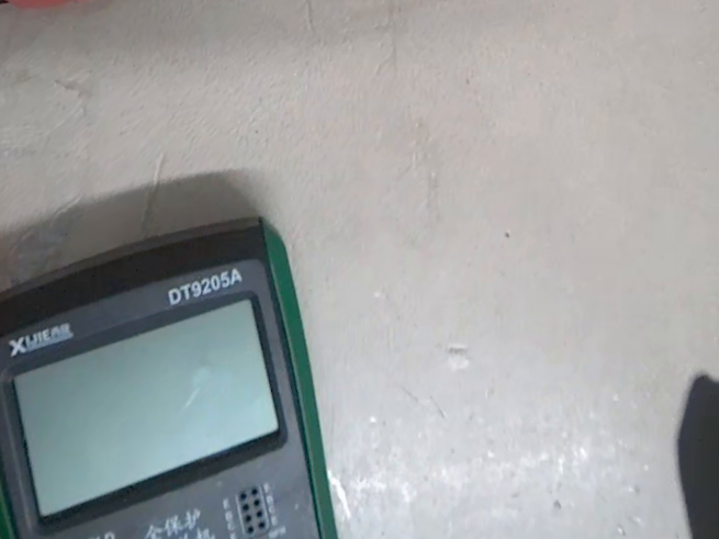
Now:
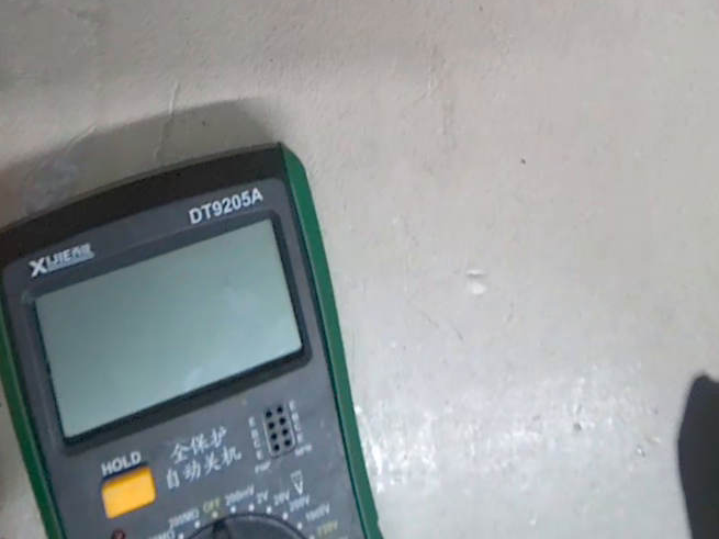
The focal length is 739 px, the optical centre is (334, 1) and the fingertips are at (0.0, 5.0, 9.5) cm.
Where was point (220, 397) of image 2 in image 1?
[195, 478]
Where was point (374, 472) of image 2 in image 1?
out of view
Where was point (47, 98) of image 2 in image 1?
[34, 168]
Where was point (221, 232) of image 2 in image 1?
[199, 312]
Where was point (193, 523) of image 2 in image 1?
out of view
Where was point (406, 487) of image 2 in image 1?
out of view
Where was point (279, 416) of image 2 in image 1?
[253, 498]
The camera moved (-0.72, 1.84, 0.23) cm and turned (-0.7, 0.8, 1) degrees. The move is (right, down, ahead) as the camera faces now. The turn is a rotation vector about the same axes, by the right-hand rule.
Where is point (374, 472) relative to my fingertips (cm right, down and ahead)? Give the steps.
In image 1: out of view, so can't triangulate
Depth by eye ≈ 21.8 cm
Right of the camera ≈ 1.2 cm
Down from the camera ≈ 13.1 cm
Offset = (right, down, depth) − fingertips = (1.2, 13.1, 21.8) − (0.0, 5.0, 9.5) = (1.2, 8.1, 12.3) cm
Is that point where the fingertips would close? no
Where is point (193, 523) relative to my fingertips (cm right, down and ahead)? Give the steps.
In image 1: out of view, so can't triangulate
Depth by eye ≈ 18.3 cm
Right of the camera ≈ -3.5 cm
Down from the camera ≈ 12.1 cm
Offset = (right, down, depth) − fingertips = (-3.5, 12.1, 18.3) − (0.0, 5.0, 9.5) = (-3.5, 7.1, 8.8) cm
Is that point where the fingertips would close? no
